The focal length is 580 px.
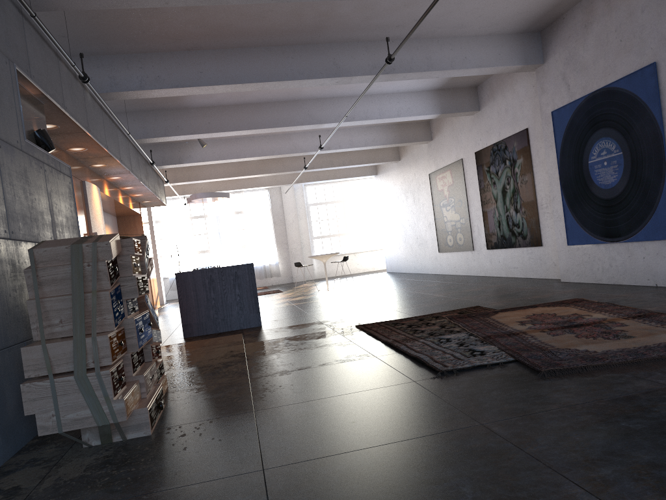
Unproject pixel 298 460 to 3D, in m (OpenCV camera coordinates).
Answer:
(-0.28, 0.94, 2.74)

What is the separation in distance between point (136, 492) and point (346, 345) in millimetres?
3407

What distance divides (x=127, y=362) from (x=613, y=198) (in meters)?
6.63

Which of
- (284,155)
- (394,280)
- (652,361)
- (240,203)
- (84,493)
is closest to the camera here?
(84,493)

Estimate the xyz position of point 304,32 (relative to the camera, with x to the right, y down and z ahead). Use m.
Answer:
(-0.73, -3.12, 7.83)

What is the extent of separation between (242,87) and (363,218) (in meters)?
15.3

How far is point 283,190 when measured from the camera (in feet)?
73.2

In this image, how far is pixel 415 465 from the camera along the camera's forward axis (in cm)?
249

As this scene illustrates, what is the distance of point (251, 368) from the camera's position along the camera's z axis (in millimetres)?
5312

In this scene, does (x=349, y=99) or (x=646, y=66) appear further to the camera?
(x=349, y=99)

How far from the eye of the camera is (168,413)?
13.1 ft

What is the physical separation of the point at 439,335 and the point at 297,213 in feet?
57.2

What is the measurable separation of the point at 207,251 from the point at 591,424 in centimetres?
2040

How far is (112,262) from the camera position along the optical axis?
3705 millimetres

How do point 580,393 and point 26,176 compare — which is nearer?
point 580,393

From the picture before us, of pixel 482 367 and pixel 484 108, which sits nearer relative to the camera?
pixel 482 367

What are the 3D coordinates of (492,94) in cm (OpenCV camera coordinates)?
(265, -330, 1135)

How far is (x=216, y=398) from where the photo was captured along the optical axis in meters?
4.28

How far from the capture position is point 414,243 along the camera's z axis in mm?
17312

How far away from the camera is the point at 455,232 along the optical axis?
14068 mm

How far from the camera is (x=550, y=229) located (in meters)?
9.93

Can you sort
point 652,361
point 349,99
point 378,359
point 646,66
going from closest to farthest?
point 652,361, point 378,359, point 646,66, point 349,99

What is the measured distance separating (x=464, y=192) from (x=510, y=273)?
2.55 m
